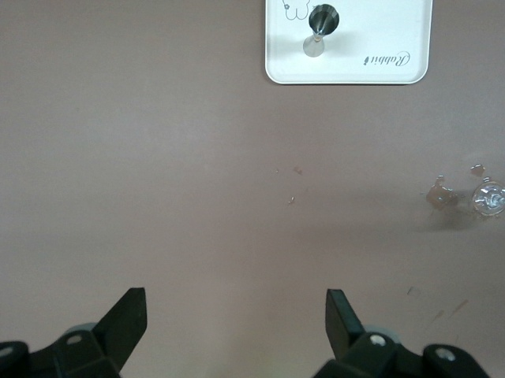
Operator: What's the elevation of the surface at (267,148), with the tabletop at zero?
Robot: Roughly 0.0 cm.
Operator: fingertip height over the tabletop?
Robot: Roughly 46.3 cm.
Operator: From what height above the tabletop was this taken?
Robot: Roughly 61.8 cm.
